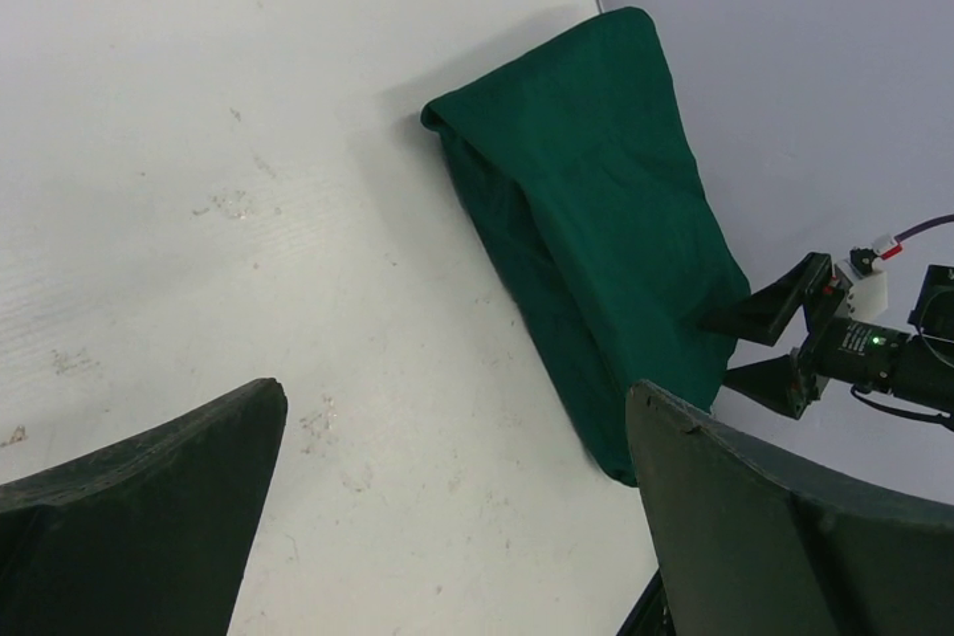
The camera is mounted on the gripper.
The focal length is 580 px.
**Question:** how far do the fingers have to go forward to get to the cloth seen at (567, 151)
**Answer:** 319 millimeters

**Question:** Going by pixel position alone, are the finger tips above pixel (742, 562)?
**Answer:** yes

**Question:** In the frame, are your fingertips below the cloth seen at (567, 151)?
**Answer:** yes

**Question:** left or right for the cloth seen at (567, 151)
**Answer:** right

